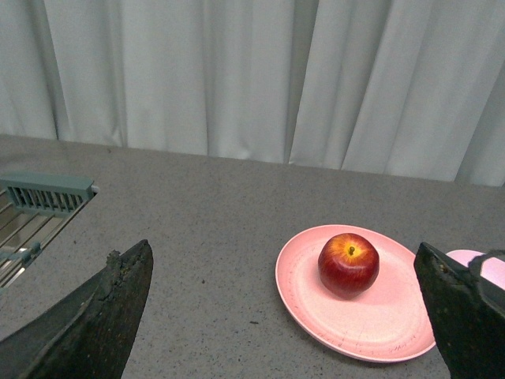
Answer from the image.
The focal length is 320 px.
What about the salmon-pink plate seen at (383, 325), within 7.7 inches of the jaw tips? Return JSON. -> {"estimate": false}
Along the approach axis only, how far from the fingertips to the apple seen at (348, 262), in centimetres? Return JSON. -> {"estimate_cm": 22.2}
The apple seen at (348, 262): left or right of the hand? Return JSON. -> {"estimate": "right"}
